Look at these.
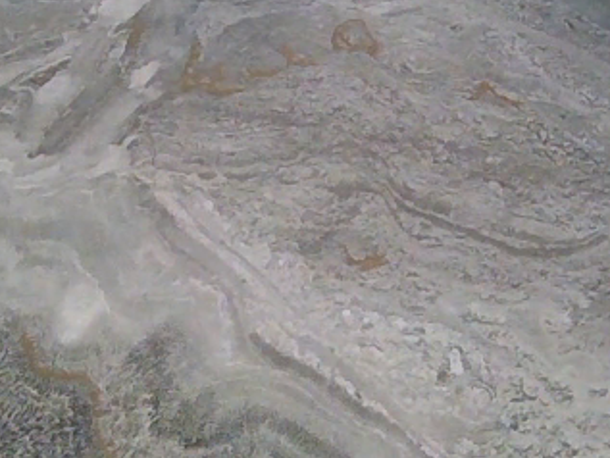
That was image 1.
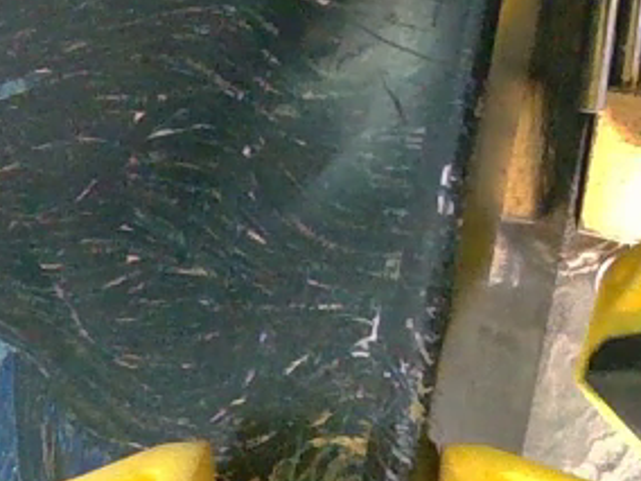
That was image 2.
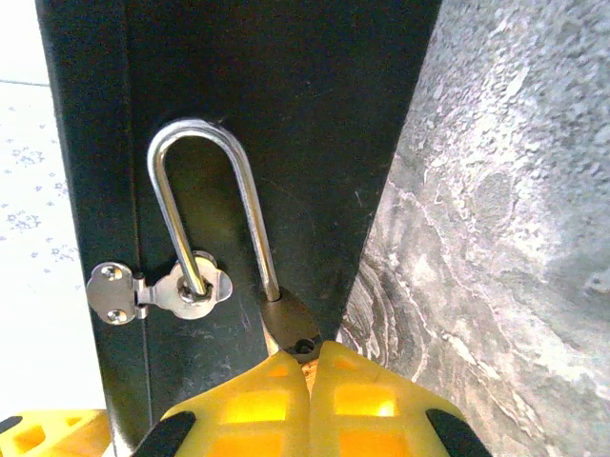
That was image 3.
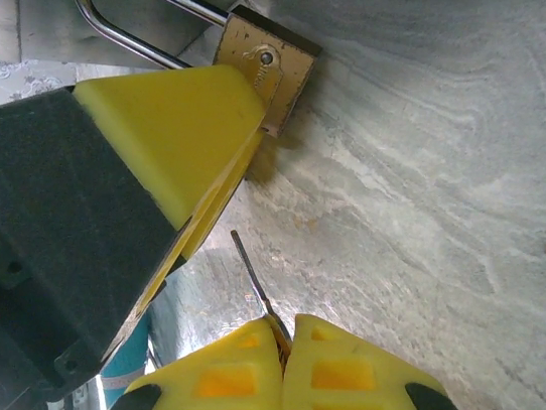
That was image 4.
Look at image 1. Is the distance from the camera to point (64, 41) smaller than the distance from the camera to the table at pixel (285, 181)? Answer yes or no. No.
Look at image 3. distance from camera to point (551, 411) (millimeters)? Roughly 66 millimeters.
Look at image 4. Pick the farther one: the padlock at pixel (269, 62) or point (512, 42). The padlock at pixel (269, 62).
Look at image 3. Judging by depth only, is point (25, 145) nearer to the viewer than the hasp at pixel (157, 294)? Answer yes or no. No.
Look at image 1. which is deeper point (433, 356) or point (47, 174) Point (47, 174).
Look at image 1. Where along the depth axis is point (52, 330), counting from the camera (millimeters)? Roughly 167 millimeters.
